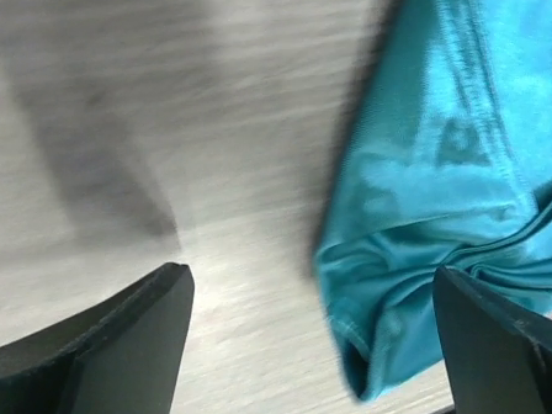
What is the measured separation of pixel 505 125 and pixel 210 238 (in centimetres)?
11.2

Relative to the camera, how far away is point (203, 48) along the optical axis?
0.409ft

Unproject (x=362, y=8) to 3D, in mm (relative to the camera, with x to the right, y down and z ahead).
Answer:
(24, -54, 131)

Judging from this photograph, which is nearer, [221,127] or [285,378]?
[221,127]

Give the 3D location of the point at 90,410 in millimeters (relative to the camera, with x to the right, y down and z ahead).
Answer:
(-32, 35, 86)

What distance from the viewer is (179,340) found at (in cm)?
13.9

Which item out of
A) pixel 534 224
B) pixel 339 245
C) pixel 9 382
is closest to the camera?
pixel 9 382

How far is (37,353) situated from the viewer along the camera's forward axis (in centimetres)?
8.2

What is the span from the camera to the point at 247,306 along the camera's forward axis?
7.60 inches

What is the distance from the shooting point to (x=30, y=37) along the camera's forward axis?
4.38 inches

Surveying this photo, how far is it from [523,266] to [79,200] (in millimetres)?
202

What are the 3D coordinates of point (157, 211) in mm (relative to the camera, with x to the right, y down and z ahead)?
(-36, 1, 151)

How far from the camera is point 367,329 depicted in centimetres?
19.8

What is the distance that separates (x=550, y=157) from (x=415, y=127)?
0.078 meters

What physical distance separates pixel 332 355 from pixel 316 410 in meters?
0.054

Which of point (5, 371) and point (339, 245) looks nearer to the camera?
point (5, 371)

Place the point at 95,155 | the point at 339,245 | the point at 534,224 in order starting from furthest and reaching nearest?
the point at 534,224, the point at 339,245, the point at 95,155

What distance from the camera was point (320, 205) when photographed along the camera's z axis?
17.2 centimetres

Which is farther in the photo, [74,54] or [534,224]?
[534,224]

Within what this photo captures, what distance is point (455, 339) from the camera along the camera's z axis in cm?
12.3

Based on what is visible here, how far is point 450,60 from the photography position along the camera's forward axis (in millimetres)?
142

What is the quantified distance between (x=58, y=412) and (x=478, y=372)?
0.084 metres

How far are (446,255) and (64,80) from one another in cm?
15.9
